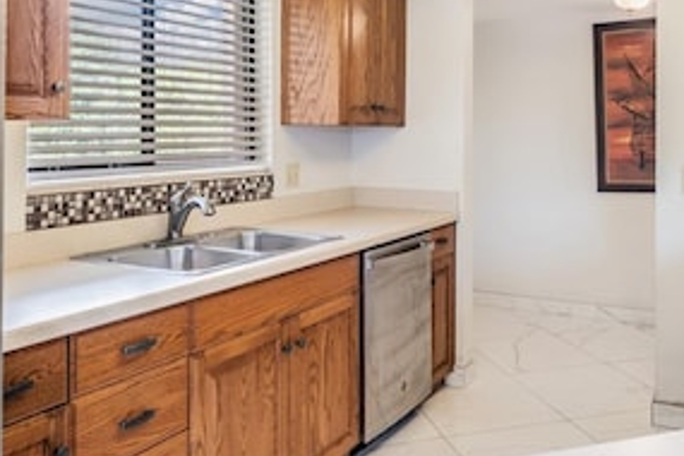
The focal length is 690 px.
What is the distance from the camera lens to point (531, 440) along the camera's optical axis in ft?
9.98

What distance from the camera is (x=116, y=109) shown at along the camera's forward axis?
2.49 metres

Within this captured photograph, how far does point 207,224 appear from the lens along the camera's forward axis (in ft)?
9.48

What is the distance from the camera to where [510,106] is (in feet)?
16.5

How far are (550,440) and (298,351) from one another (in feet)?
4.18

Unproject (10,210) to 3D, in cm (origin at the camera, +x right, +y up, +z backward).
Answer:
(-99, 7, -219)

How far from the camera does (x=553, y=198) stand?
16.2 ft

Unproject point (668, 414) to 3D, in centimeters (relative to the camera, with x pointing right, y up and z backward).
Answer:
(145, -81, -307)

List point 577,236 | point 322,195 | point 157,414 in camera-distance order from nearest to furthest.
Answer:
point 157,414
point 322,195
point 577,236

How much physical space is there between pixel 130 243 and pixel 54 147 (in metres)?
0.45

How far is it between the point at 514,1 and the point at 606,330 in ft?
7.38

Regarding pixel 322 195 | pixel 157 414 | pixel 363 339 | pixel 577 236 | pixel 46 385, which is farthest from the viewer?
pixel 577 236

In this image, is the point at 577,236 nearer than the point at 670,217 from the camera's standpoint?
No

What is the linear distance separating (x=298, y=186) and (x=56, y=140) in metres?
1.31

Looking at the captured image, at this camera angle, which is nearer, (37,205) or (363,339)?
(37,205)

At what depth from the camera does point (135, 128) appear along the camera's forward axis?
8.49 feet

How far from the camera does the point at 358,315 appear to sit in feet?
9.21

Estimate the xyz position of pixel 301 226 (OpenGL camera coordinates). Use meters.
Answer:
(-0.17, 0.02, -3.12)

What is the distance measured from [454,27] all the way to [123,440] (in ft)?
8.16

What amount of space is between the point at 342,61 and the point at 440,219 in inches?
35.9

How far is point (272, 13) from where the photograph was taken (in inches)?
125

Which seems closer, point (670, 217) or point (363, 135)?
point (670, 217)

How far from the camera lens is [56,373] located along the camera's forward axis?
1674 millimetres
